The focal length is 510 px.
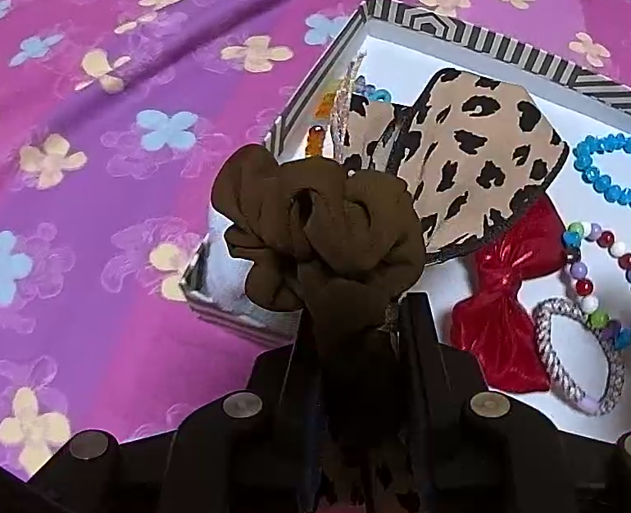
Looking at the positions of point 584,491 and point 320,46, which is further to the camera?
point 320,46

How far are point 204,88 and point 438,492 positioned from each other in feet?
0.923

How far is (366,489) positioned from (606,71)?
0.365 meters

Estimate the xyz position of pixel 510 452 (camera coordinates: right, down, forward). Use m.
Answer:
(0.028, 0.030, 0.068)

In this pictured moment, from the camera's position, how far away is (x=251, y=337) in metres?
0.219

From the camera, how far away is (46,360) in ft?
0.710

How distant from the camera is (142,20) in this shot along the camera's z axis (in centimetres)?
29.7

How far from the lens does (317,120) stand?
0.922ft

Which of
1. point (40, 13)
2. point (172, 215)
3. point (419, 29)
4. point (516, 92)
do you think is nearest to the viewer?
point (516, 92)

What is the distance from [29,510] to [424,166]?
0.368 ft

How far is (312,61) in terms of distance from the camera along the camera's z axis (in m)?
0.312

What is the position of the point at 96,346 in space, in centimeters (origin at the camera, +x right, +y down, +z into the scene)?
(-10.4, 4.5, 22.2)

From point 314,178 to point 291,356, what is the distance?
36 mm

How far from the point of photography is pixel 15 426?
200mm

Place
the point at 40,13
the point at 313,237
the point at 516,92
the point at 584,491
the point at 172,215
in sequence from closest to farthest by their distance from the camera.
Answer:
the point at 584,491 → the point at 313,237 → the point at 516,92 → the point at 172,215 → the point at 40,13

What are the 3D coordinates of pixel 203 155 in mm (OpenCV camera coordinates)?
(-63, -55, 274)

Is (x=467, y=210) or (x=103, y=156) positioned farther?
(x=103, y=156)

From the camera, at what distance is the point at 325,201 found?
0.095 meters

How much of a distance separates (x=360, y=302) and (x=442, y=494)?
1.69 inches

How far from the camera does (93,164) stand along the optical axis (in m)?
0.266

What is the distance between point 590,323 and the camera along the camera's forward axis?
0.743ft

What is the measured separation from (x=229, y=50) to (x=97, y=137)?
10.6cm

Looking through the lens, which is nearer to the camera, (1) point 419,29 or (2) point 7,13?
(1) point 419,29
